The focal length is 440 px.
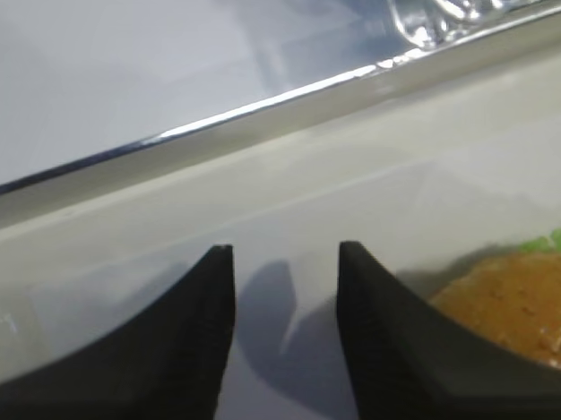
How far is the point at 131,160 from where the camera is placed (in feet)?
0.432

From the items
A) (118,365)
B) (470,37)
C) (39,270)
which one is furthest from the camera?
(39,270)

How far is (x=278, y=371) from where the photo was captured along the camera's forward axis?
160 millimetres

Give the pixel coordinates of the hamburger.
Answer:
[509, 304]

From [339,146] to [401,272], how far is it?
5.1cm

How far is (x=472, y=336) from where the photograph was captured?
0.241 feet

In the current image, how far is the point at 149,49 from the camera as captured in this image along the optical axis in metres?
0.150

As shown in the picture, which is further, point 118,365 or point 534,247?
point 534,247

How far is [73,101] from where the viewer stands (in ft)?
0.491

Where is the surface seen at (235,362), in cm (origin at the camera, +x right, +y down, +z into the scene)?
(-1.6, 5.4, 15.9)

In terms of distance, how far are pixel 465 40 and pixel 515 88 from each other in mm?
41

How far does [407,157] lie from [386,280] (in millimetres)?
74

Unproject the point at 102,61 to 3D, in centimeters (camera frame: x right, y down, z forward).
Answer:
(-6.1, -5.1, 14.9)

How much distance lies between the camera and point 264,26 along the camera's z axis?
15.2 cm

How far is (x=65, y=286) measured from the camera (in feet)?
0.499

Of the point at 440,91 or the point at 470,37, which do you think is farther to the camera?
the point at 440,91

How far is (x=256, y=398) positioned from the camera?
0.526ft
